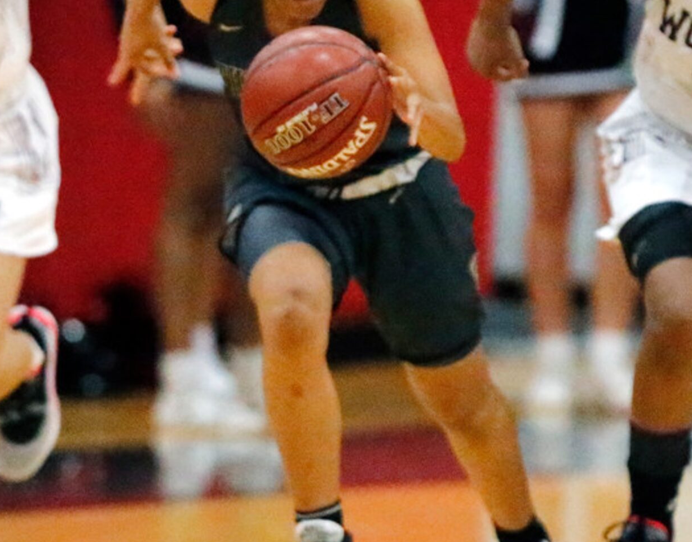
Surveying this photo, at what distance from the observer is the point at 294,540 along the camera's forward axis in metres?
13.9

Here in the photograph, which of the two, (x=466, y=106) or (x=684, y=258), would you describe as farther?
(x=466, y=106)

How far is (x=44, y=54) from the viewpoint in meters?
19.6

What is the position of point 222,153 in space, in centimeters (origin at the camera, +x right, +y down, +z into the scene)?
(-42, -40, 1771)

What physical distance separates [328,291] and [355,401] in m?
8.87

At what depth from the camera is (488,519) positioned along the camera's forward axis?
14834 mm

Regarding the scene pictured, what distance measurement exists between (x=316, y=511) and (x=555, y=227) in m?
7.78

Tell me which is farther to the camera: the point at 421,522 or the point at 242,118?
the point at 421,522

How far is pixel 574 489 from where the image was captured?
51.0 ft

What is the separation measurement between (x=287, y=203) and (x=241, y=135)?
2.63 ft

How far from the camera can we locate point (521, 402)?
744 inches

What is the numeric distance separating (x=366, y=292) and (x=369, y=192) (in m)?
0.27

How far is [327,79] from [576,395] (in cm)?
955

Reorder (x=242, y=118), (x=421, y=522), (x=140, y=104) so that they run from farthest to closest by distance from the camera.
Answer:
1. (x=140, y=104)
2. (x=421, y=522)
3. (x=242, y=118)

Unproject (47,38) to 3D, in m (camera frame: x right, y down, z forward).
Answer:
(-1.12, -0.87, 19.61)

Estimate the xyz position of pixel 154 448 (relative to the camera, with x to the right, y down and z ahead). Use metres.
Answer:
(-0.62, 0.57, 16.91)

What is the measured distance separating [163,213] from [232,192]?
22.4ft

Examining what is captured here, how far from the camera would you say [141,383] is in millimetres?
19455

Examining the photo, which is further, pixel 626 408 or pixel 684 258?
pixel 626 408

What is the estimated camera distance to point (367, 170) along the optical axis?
10694 millimetres

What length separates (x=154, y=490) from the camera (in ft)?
50.7

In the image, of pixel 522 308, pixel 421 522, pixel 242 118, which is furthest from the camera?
pixel 522 308

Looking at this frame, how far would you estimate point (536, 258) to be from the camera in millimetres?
18318
